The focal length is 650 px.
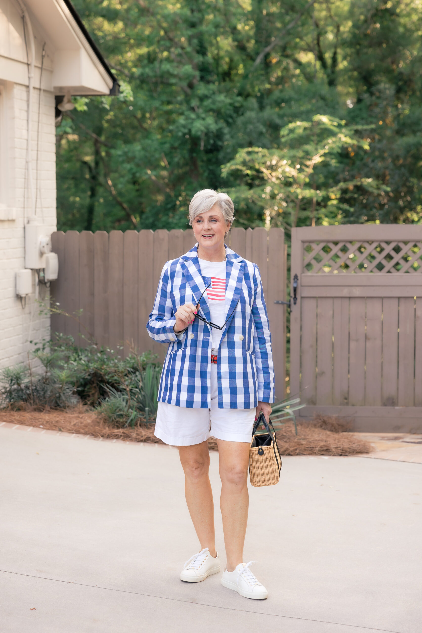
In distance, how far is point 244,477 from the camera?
292cm

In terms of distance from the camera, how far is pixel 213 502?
3203mm

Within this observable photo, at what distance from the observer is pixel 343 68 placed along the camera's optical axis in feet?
50.7

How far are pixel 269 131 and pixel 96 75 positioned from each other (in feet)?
24.6

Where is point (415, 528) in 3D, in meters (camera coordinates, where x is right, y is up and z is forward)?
(1.17, -1.21, 3.72)

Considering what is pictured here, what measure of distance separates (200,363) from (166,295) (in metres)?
0.38

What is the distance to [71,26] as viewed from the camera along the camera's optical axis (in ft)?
21.9

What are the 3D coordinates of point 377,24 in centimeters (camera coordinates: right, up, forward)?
(372, 654, 1454)

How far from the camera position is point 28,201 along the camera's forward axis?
683cm

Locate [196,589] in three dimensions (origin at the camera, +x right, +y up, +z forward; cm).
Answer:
(-7, -124, 294)

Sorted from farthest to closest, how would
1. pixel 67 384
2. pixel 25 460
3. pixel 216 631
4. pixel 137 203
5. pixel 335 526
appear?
pixel 137 203 → pixel 67 384 → pixel 25 460 → pixel 335 526 → pixel 216 631

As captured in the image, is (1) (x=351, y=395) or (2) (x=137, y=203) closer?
(1) (x=351, y=395)

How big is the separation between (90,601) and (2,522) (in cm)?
101

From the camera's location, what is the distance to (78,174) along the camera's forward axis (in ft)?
63.1

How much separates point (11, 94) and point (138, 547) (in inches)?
193

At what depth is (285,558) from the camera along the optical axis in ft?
10.8

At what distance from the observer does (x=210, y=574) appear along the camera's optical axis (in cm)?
308

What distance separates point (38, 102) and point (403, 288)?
4289 mm

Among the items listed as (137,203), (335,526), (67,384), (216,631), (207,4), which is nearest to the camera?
(216,631)

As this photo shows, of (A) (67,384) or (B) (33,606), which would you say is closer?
(B) (33,606)

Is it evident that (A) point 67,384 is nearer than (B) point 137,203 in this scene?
Yes

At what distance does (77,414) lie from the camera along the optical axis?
596cm

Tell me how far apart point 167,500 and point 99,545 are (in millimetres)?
768
